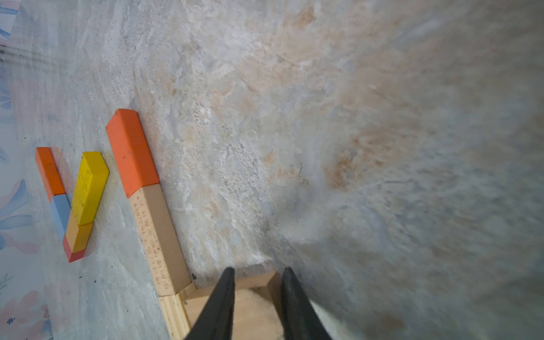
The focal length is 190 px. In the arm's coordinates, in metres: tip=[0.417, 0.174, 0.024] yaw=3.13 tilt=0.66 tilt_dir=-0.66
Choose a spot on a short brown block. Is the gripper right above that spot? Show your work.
Short brown block: at (255, 282)
Spot straight below the gripper: (262, 277)
Gap right in the image ≈ -0.005 m
Gap up in the image ≈ -0.005 m
Image right, in the arm's axes = (cos(yaw), sin(yaw)) = (cos(3.13), sin(3.13)) = (-1.000, 0.012)
Image up, in the arm's axes = (-sin(yaw), cos(yaw)) = (-0.012, -1.000)
Move = gap right × image right + gap up × image up = -0.005 × (-1.000, 0.012) + (-0.005) × (-0.012, -1.000) = (0.005, 0.005) m
New position = tip + move = (0.417, 0.174) + (0.005, 0.005) = (0.422, 0.179) m
Distance to move = √(0.005² + 0.005²) = 0.007 m
Lined up (within 0.02 m)? 0.007 < 0.02, so yes
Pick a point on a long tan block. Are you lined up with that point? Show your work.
Long tan block: at (159, 235)
Spot straight below the gripper: (262, 277)
Gap right in the image ≈ -0.084 m
Gap up in the image ≈ 0.003 m
Image right, in the arm's axes = (cos(yaw), sin(yaw)) = (cos(3.13), sin(3.13)) = (-1.000, 0.012)
Image up, in the arm's axes = (-sin(yaw), cos(yaw)) = (-0.012, -1.000)
Move = gap right × image right + gap up × image up = -0.084 × (-1.000, 0.012) + 0.003 × (-0.012, -1.000) = (0.084, -0.004) m
New position = tip + move = (0.417, 0.174) + (0.084, -0.004) = (0.501, 0.170) m
Distance to move = √(0.084² + (-0.004)²) = 0.084 m
Lined up (within 0.02 m)? 0.084 ≥ 0.02, so no
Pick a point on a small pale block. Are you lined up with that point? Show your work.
Small pale block: at (172, 312)
Spot straight below the gripper: (262, 277)
Gap right in the image ≈ -0.071 m
Gap up in the image ≈ -0.047 m
Image right, in the arm's axes = (cos(yaw), sin(yaw)) = (cos(3.13), sin(3.13)) = (-1.000, 0.012)
Image up, in the arm's axes = (-sin(yaw), cos(yaw)) = (-0.012, -1.000)
Move = gap right × image right + gap up × image up = -0.071 × (-1.000, 0.012) + (-0.047) × (-0.012, -1.000) = (0.072, 0.046) m
New position = tip + move = (0.417, 0.174) + (0.072, 0.046) = (0.489, 0.220) m
Distance to move = √(0.072² + 0.046²) = 0.085 m
Lined up (within 0.02 m)? 0.085 ≥ 0.02, so no
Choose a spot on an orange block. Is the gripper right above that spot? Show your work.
Orange block: at (131, 150)
Spot straight below the gripper: (262, 277)
Gap right in the image ≈ -0.111 m
Gap up in the image ≈ 0.060 m
Image right, in the arm's axes = (cos(yaw), sin(yaw)) = (cos(3.13), sin(3.13)) = (-1.000, 0.012)
Image up, in the arm's axes = (-sin(yaw), cos(yaw)) = (-0.012, -1.000)
Move = gap right × image right + gap up × image up = -0.111 × (-1.000, 0.012) + 0.060 × (-0.012, -1.000) = (0.110, -0.061) m
New position = tip + move = (0.417, 0.174) + (0.110, -0.061) = (0.527, 0.113) m
Distance to move = √(0.110² + (-0.061)²) = 0.126 m
Lined up (within 0.02 m)? 0.126 ≥ 0.02, so no
